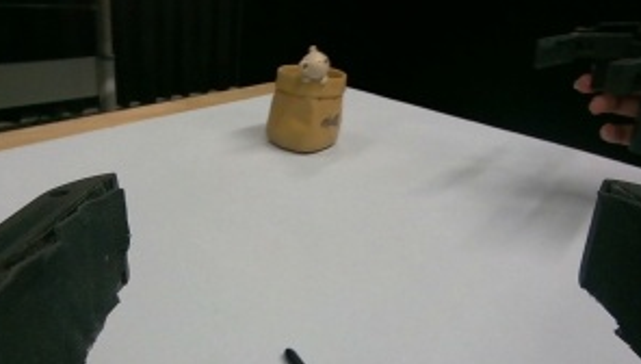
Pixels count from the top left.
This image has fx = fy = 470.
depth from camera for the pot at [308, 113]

Approximately 475 millimeters.

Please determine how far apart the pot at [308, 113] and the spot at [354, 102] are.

Approximately 237 millimeters.

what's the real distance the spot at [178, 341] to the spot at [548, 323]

Approximately 217 millimeters.

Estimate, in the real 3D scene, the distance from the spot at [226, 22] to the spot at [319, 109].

Approximately 2613 millimeters.

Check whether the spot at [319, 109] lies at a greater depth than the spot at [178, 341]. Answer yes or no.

Yes.

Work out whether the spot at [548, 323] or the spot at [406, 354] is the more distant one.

The spot at [548, 323].

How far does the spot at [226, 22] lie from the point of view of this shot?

Approximately 2859 millimeters.

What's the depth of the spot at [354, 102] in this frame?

Approximately 699 millimeters.

